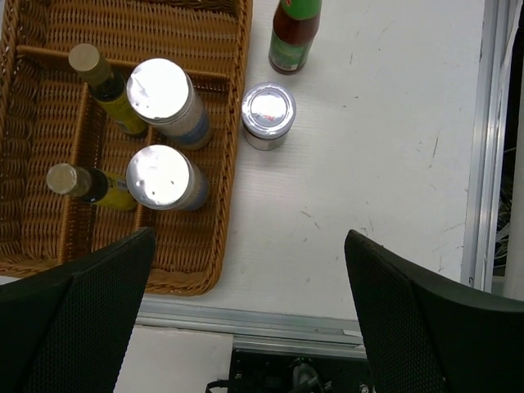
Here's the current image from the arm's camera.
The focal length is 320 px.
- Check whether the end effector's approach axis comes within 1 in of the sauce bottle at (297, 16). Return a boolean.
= false
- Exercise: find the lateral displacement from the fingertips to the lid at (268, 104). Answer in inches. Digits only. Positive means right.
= +0.4
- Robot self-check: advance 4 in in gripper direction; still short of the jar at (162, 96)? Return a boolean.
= true
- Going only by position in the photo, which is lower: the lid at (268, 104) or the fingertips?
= the fingertips
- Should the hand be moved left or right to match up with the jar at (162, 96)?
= left
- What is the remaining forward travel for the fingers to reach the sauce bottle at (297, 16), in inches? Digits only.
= 10.5
